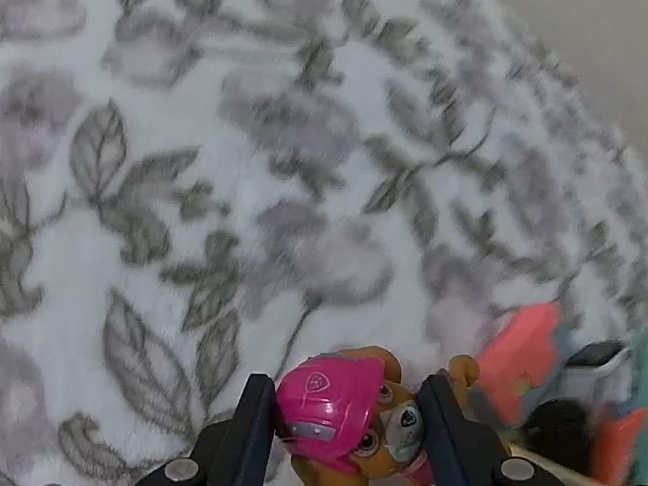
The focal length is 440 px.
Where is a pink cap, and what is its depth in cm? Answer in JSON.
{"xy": [327, 398], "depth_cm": 10.2}
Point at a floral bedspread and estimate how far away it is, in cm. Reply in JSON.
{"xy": [126, 121], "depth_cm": 17.7}
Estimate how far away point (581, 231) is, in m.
0.287
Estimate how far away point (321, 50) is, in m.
0.238
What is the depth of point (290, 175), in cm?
20.4
